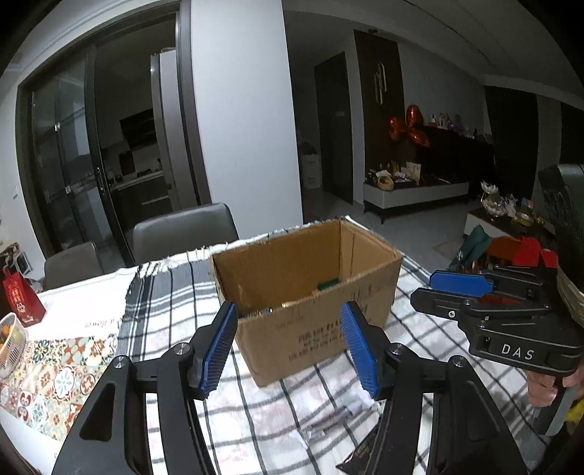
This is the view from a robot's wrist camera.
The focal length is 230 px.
Judge whether the spot at pixel (359, 126) lies more than 4 m away from the camera. Reply YES or NO.
NO
From this vantage point, how far off is the spot at pixel (318, 359)?
0.30 m
the camera and the spot at pixel (341, 379) more than 0.5 m apart? Reply YES or NO.
NO
farther from camera: the spot at pixel (462, 211) or the spot at pixel (97, 246)?
The spot at pixel (462, 211)
how far is it the spot at pixel (462, 211) to the spot at pixel (337, 179)
1.96 m
What's the depth of the spot at pixel (337, 179) in this frame?
3.13 m
From this vantage point, how far off is the spot at pixel (125, 216)?
2.76 m
